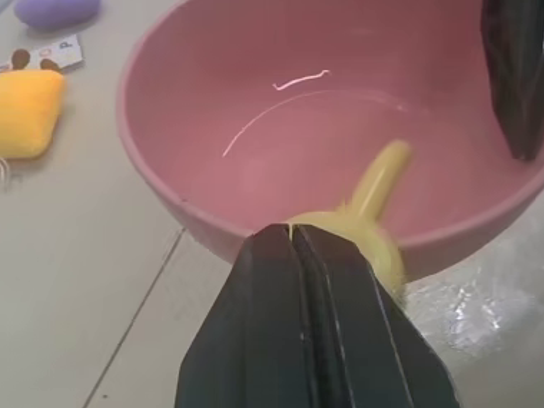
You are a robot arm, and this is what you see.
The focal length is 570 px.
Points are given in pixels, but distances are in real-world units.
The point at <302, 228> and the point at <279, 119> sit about 12.6cm from each other.
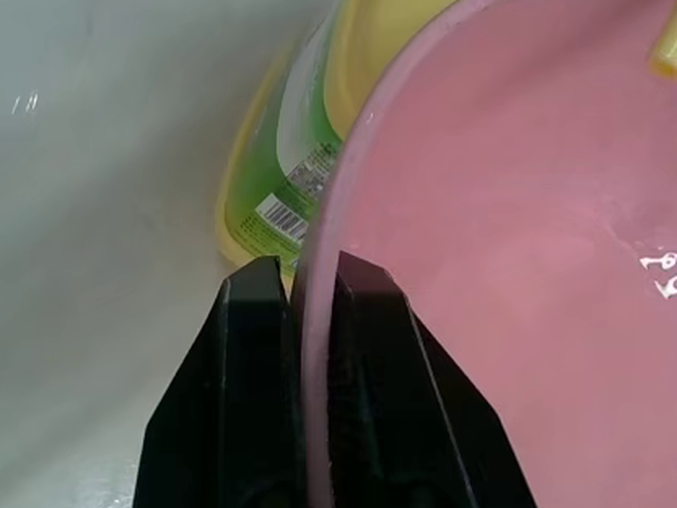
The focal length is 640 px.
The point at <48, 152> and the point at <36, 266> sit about 5.3cm from each other.
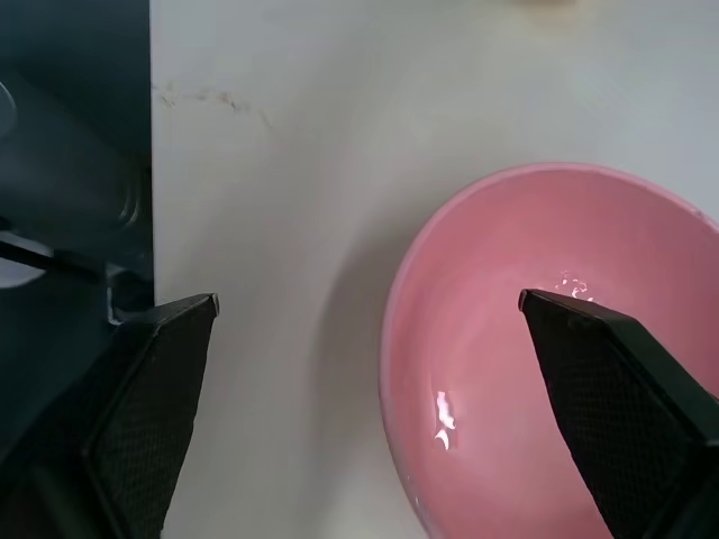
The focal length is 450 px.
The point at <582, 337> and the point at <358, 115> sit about 16.3cm from each other.
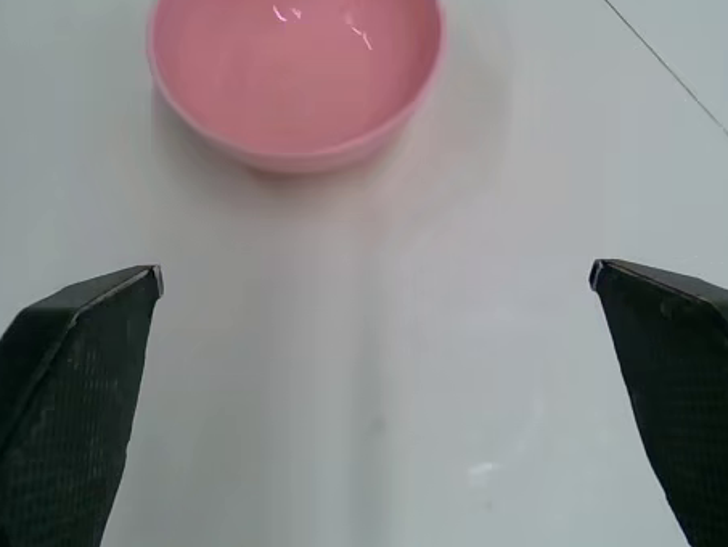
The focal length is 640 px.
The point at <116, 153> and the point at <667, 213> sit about 27.3cm from each other.
